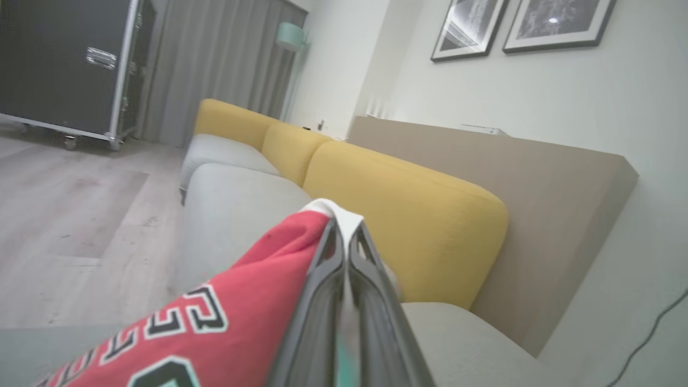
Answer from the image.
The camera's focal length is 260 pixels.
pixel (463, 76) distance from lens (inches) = 58.4
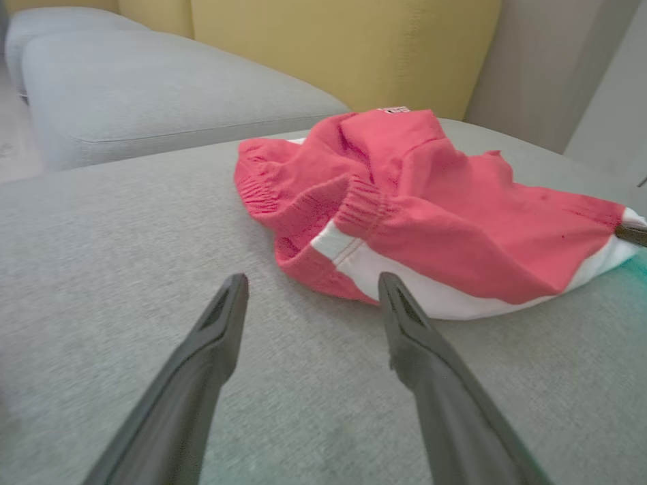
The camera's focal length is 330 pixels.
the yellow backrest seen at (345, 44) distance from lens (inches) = 29.5
